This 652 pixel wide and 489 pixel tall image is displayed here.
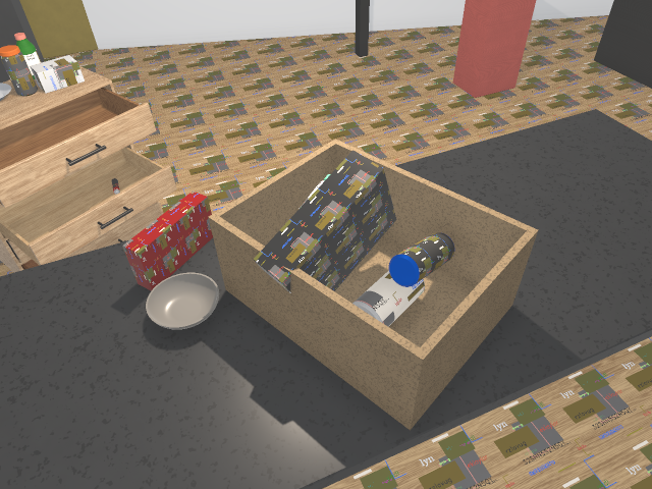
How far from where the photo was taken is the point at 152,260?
87.4 cm

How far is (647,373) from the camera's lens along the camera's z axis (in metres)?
1.44

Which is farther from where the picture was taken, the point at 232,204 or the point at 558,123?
the point at 558,123

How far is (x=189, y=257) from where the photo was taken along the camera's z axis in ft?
3.16

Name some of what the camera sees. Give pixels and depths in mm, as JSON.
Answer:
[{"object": "box", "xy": [169, 240], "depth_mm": 896}, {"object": "can", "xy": [421, 259], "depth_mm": 767}, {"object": "bowl", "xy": [182, 301], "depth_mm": 881}]

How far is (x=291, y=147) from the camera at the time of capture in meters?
2.36

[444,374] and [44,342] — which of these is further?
[44,342]

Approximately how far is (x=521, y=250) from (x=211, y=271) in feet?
1.77

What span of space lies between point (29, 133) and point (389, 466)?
57.25 inches

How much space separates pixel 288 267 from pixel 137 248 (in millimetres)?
305

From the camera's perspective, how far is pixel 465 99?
8.732ft

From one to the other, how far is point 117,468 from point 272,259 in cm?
34.6

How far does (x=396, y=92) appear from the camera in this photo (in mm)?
2742

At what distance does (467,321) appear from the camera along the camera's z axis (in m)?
0.66

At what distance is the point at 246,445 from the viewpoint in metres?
0.69

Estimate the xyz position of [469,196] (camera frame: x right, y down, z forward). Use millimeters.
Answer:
(308, -104, 1083)

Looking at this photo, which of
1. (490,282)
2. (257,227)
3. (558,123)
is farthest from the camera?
(558,123)

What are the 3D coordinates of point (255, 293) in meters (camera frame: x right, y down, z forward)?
(-0.115, 0.080, 0.821)
